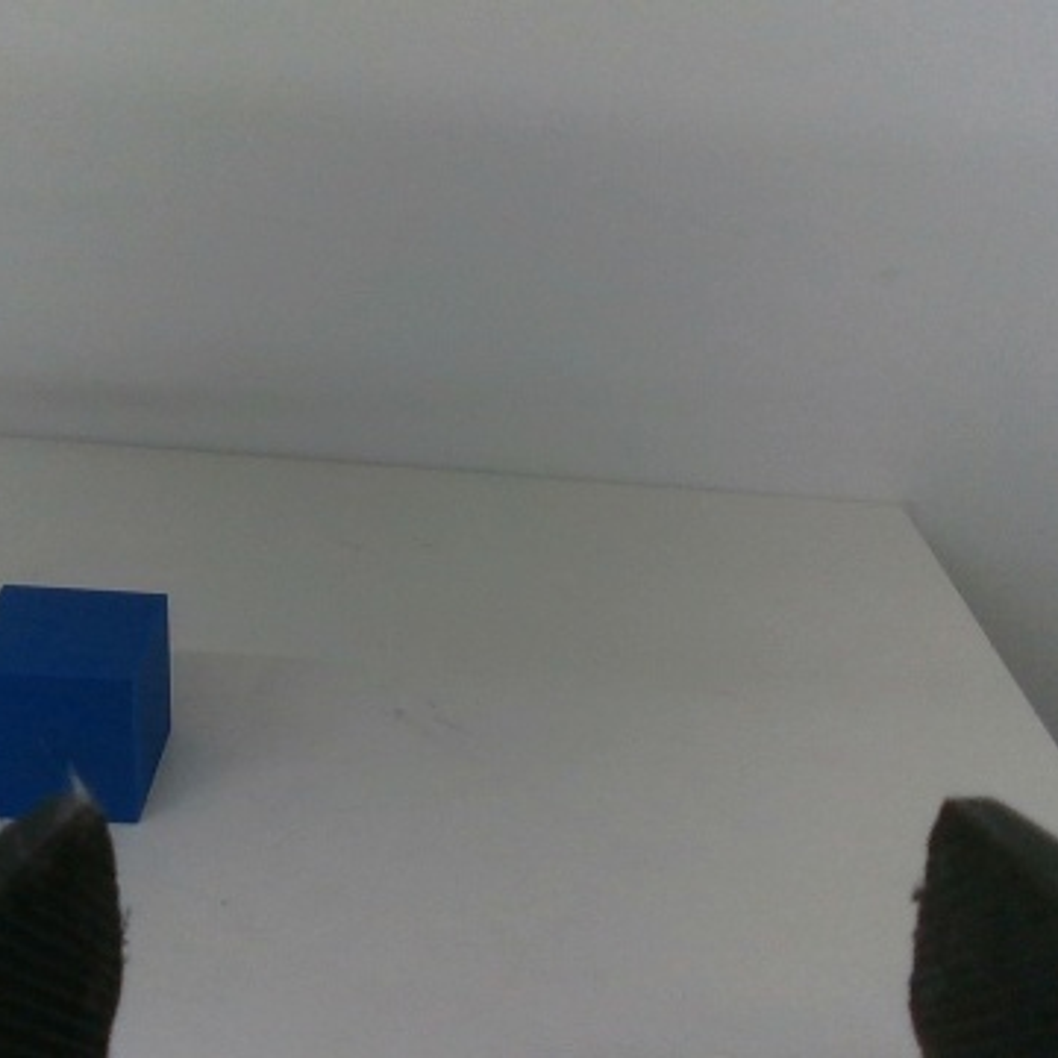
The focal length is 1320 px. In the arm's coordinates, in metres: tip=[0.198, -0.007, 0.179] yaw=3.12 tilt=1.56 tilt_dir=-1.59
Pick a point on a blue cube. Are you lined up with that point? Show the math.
Blue cube: at (60, 665)
Going straight down, the gripper lands: below the image
Error right in the image ≈ -0.111 m
Error up in the image ≈ 0.234 m
Image right, in the arm's axes = (cos(yaw), sin(yaw)) = (cos(3.12), sin(3.12)) = (-1.000, 0.022)
Image up, in the arm's axes = (-sin(yaw), cos(yaw)) = (-0.022, -1.000)
Move = error right * image right + error up * image up = -0.111 * (-1.000, 0.022) + 0.234 * (-0.022, -1.000) = (0.106, -0.236) m
New position = tip + move = (0.198, -0.007) + (0.106, -0.236) = (0.304, -0.243) m
Distance to move = sqrt(0.106^2 + (-0.236)^2) = 0.259 m
Lined up (within 0.02 m)? 0.259 >= 0.02, so no
